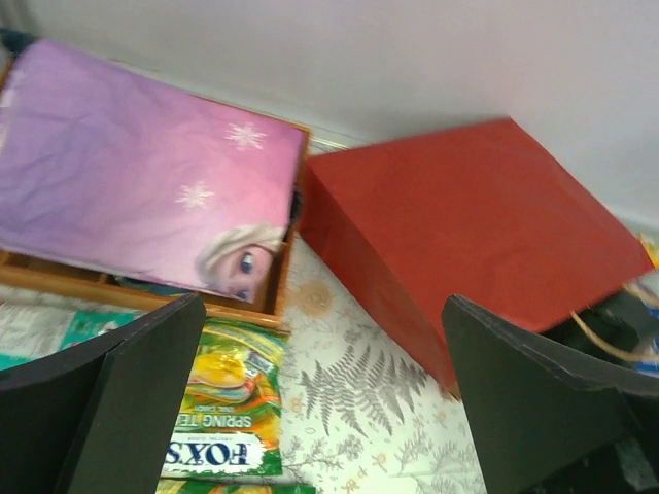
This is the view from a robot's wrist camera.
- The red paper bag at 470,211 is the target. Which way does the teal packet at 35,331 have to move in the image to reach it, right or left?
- Right
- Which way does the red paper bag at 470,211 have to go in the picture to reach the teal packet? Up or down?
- Down
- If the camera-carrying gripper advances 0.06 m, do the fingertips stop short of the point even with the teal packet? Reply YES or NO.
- YES
